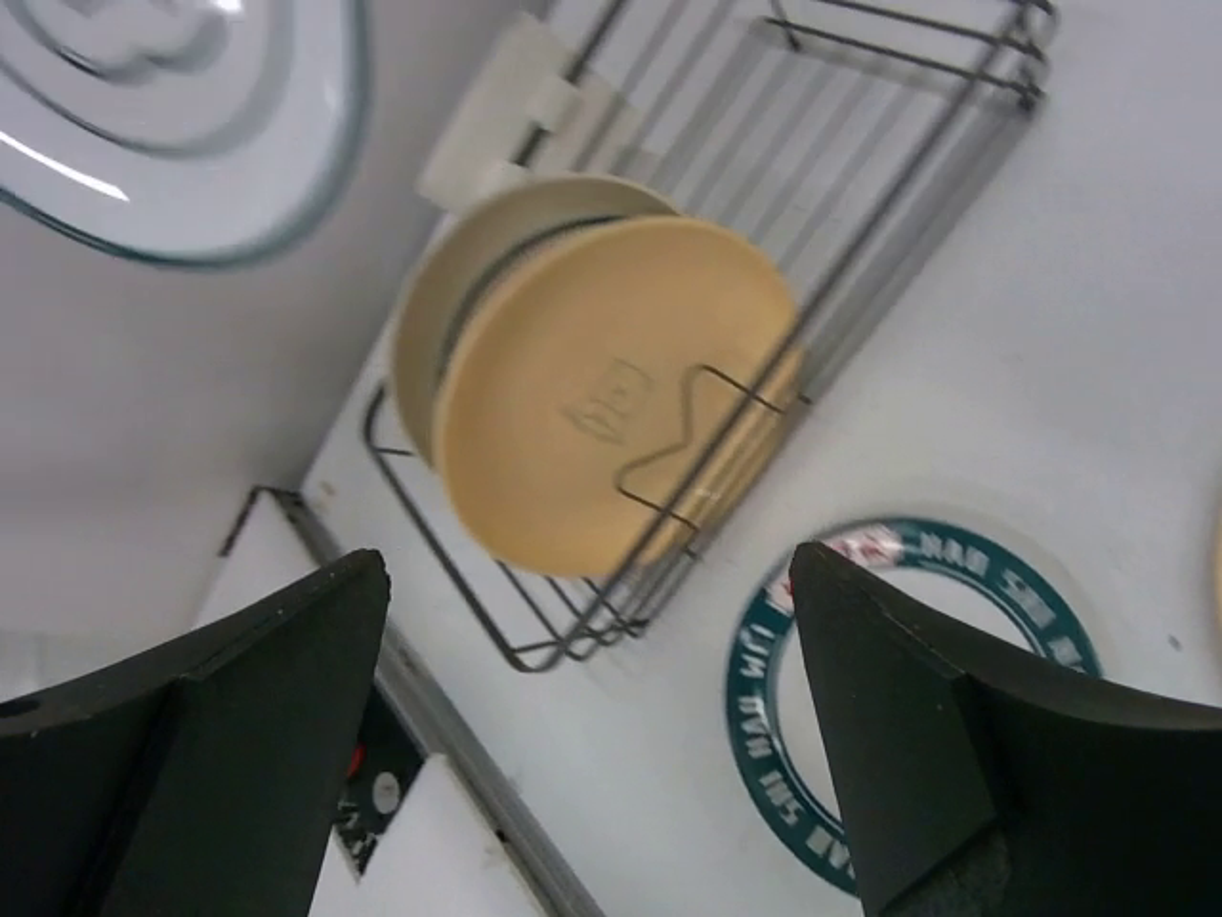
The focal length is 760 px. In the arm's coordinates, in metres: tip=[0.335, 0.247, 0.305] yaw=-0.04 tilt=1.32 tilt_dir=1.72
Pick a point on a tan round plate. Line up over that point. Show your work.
Tan round plate: pixel (569, 392)
Going straight down, the gripper lands at: (958, 676)
Offset right in the image ≈ -0.111 m
Offset up in the image ≈ 0.124 m
Image right, in the arm's axes = (cos(yaw), sin(yaw)) = (cos(-0.04), sin(-0.04)) = (0.999, -0.040)
Image up, in the arm's axes = (-sin(yaw), cos(yaw)) = (0.040, 0.999)
Move = offset right × image right + offset up × image up = -0.111 × (0.999, -0.040) + 0.124 × (0.040, 0.999) = (-0.106, 0.128) m
Target = tip + move = (0.335, 0.247) + (-0.106, 0.128) = (0.229, 0.375) m
Length of the move = √((-0.106)² + 0.128²) = 0.166 m
Already lined up (within 0.02 m)? 0.166 ≥ 0.02, so no
